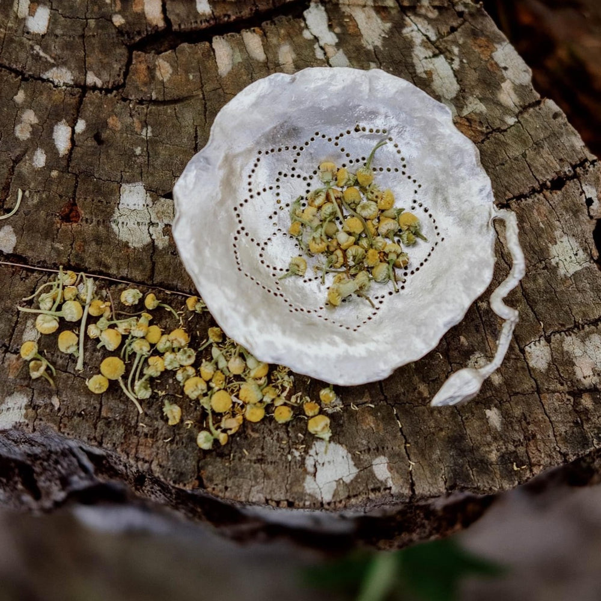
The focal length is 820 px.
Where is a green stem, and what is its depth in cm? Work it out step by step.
Position in the image: (83, 321)
Endpoints: (79, 370), (89, 277)
Apparent size = sqrt((89 - 79)^2 + (370 - 277)^2) = 94 px
Real size: about 2.4 cm
Depth = focal length * real size / apparent size = 820 * 2.4 / 94 = 20.9 cm
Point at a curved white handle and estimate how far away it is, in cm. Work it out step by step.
Position in the image: (472, 375)
Endpoints: (455, 404), (517, 220)
Apparent size = sqrt((517 - 455)^2 + (404 - 220)^2) = 194 px
Real size: about 4.7 cm
Depth = focal length * real size / apparent size = 820 * 4.7 / 194 = 19.9 cm
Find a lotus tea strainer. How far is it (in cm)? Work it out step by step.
Position in the image: (286, 170)
Endpoints: (211, 134), (507, 341)
Apparent size = sqrt((507 - 211)^2 + (341 - 134)^2) = 361 px
Real size: about 9.5 cm
Depth = focal length * real size / apparent size = 820 * 9.5 / 361 = 21.6 cm
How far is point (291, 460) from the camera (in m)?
0.20
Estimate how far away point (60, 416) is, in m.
0.20
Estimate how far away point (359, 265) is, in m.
0.22
